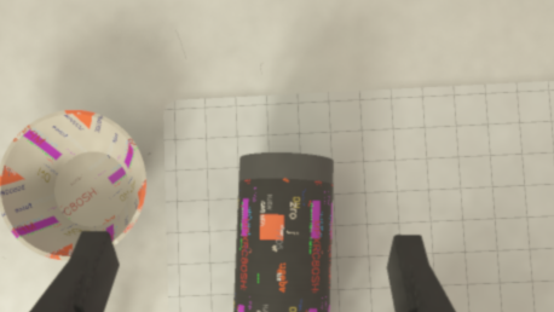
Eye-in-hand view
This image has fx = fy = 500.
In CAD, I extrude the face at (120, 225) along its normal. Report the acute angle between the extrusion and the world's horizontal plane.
32°.
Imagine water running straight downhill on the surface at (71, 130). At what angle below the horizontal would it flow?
58°.
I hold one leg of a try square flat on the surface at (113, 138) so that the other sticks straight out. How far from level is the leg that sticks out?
31°.
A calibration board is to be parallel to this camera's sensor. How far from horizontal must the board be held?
9°.
